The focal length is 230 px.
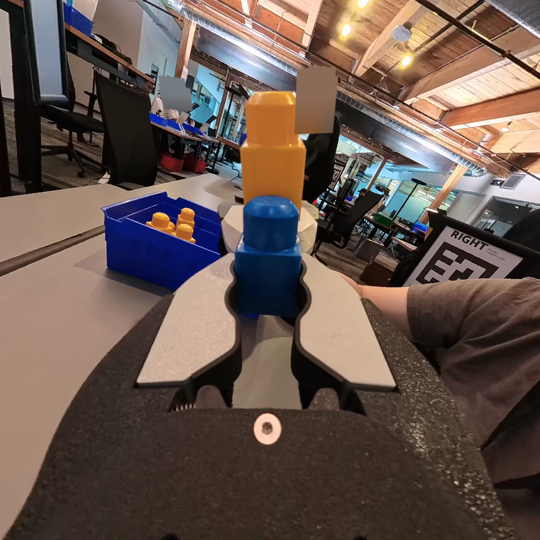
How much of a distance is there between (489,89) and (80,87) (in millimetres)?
7363

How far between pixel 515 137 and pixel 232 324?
286.27 inches

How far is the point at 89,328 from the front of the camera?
0.272 m

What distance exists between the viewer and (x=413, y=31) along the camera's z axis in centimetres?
335.9

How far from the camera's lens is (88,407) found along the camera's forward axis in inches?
2.20

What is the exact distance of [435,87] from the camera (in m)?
3.820

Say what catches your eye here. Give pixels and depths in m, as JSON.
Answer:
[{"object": "yellow block", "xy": [273, 163], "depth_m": 0.114}]

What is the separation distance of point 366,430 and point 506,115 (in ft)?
19.267

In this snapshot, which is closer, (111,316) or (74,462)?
(74,462)

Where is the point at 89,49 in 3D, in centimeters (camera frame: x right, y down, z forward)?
(-131.7, -160.6, 164.9)

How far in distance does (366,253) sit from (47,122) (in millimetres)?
5761

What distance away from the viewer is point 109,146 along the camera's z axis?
3.395ft

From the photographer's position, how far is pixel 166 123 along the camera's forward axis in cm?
357.9

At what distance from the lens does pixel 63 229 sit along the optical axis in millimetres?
414

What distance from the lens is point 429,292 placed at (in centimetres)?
41.1

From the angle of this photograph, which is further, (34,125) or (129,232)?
(34,125)

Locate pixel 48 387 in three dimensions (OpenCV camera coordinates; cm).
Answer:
(-20.2, 10.8, 20.7)

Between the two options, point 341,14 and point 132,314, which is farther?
point 341,14
